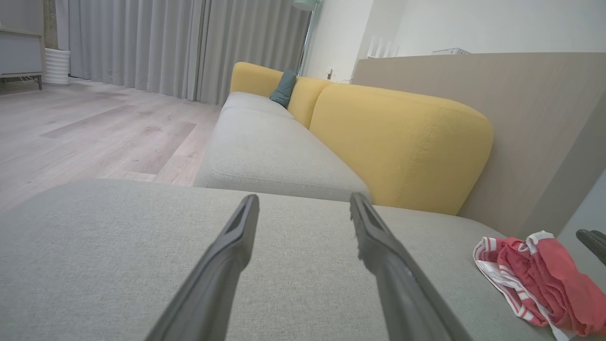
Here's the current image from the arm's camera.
Does the garment @ 535,280 appear deeper in the image than point 352,156? Answer yes or no. No.
What's the length of the vector from the garment @ 535,280 to point 174,270? It comes to 51.5 centimetres.
Point 210,71 — depth? Around 335.3 centimetres.
which is nearer, point 209,79 or point 174,270 Point 174,270 is nearer.
What depth does the camera see point 250,156 at? I'd say 71.8 centimetres.
